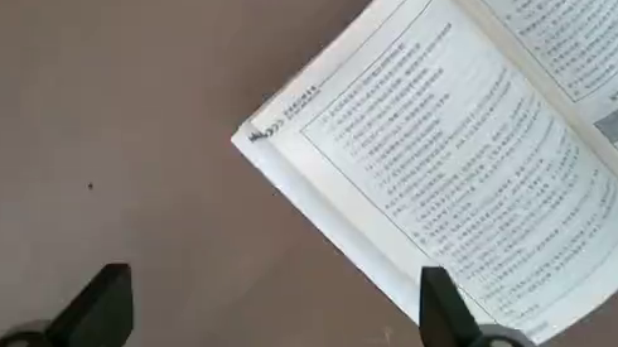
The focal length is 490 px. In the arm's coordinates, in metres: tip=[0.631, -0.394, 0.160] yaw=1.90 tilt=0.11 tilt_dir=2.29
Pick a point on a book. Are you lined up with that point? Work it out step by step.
Book: pixel (492, 133)
Going straight down, the gripper lands at: (270, 171)
Offset right in the image ~ 0.132 m
Offset up in the image ~ 0.027 m
Image right, in the arm's axes = (cos(yaw), sin(yaw)) = (cos(1.90), sin(1.90)) = (-0.323, 0.946)
Image up, in the arm's axes = (-sin(yaw), cos(yaw)) = (-0.946, -0.323)
Move = offset right * image right + offset up * image up = 0.132 * (-0.323, 0.946) + 0.027 * (-0.946, -0.323) = (-0.068, 0.116) m
Goal = tip + move = (0.631, -0.394) + (-0.068, 0.116) = (0.563, -0.278) m
Distance to move = sqrt((-0.068)**2 + 0.116**2) = 0.134 m
Lined up (within 0.02 m)? 0.134 >= 0.02, so no
